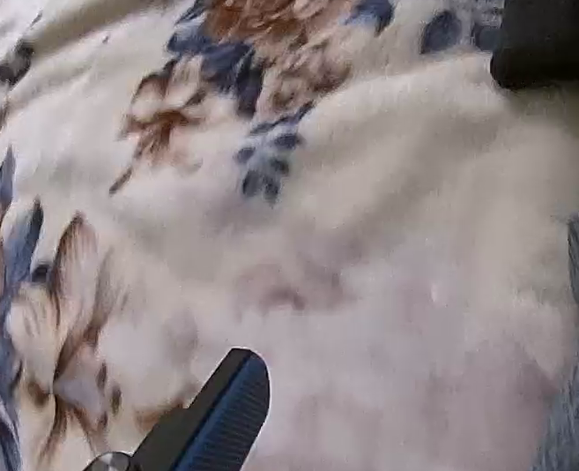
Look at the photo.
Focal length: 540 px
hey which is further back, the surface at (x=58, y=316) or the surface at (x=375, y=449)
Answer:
the surface at (x=58, y=316)
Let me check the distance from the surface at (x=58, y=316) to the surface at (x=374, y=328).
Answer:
roughly 15.2 centimetres
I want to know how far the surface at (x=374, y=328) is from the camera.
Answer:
roughly 16.3 centimetres
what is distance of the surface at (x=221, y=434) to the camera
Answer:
roughly 9.8 centimetres
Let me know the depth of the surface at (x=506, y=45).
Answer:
roughly 16.3 centimetres
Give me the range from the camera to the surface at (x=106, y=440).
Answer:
roughly 19.8 centimetres
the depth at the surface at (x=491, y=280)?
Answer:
roughly 15.2 centimetres
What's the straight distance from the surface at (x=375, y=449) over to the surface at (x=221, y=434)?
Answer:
roughly 7.0 centimetres
